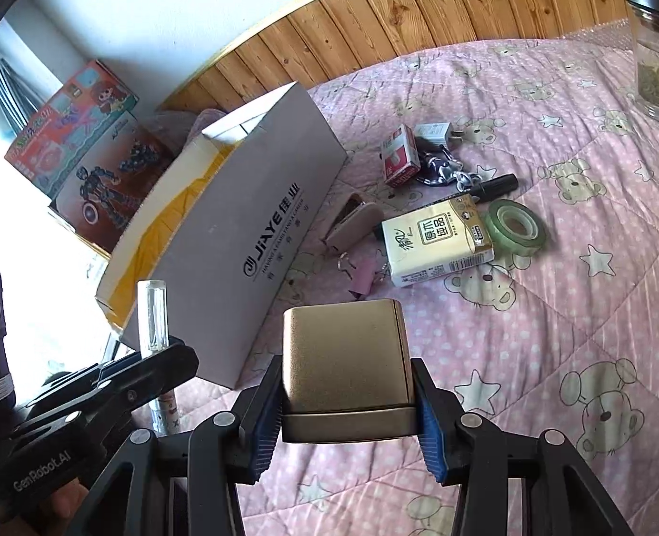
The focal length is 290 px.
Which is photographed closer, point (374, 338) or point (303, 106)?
point (374, 338)

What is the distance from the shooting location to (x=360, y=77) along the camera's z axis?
1.721 ft

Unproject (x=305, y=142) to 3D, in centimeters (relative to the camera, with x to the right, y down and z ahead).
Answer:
(-2.7, -13.7, 30.0)

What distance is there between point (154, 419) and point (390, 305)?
5.14 inches

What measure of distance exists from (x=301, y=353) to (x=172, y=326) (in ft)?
0.466

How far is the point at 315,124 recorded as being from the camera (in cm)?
30.7

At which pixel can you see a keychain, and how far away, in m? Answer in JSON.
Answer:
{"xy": [443, 169], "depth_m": 0.242}

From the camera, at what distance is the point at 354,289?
0.716 feet

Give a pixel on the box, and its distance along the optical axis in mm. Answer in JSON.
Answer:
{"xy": [252, 231], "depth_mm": 249}

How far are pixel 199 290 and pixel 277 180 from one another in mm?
125

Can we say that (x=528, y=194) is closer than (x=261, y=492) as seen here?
No

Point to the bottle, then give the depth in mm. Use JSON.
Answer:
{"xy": [153, 312], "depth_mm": 122}

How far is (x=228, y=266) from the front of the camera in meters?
0.233

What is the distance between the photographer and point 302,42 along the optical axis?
0.534m

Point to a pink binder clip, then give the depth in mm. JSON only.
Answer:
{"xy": [366, 277], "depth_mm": 220}

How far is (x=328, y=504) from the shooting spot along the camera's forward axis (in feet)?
0.486

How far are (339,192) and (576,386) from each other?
0.952ft

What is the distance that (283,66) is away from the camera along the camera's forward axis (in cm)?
60.8

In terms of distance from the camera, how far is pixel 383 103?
1.328ft

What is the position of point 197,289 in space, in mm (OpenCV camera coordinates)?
(-102, 15, 211)

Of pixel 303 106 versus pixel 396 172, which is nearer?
pixel 396 172

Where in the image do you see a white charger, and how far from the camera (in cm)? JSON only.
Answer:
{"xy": [436, 134], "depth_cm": 26.8}

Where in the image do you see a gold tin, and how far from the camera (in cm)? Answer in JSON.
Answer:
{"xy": [344, 355], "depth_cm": 9.9}
